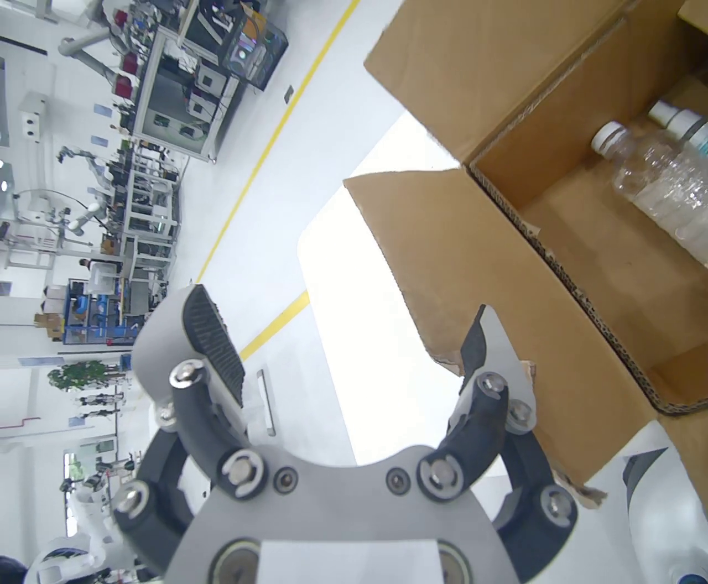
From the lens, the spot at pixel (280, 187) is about 1.957 meters away.
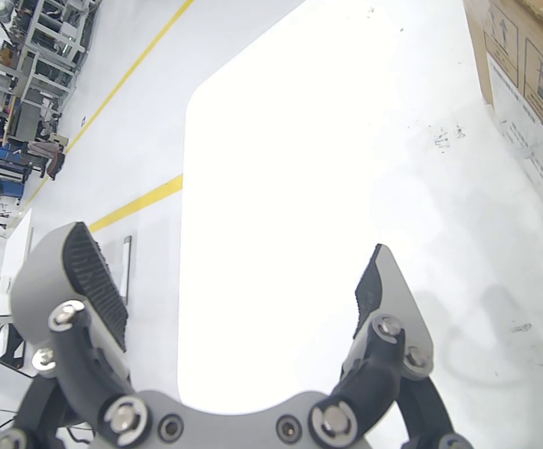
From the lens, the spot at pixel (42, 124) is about 3.616 meters away.
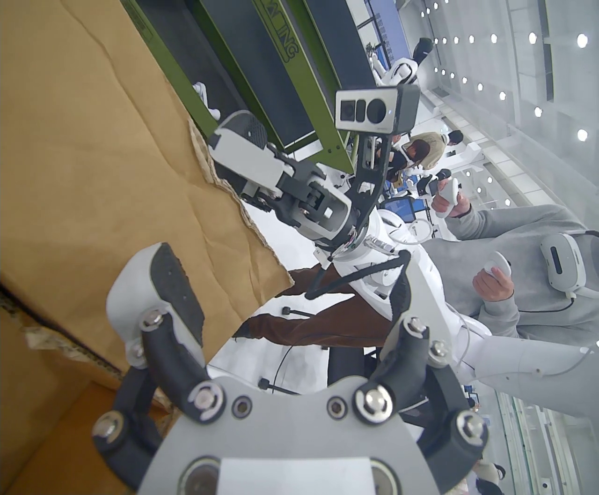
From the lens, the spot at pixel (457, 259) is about 0.668 meters away.
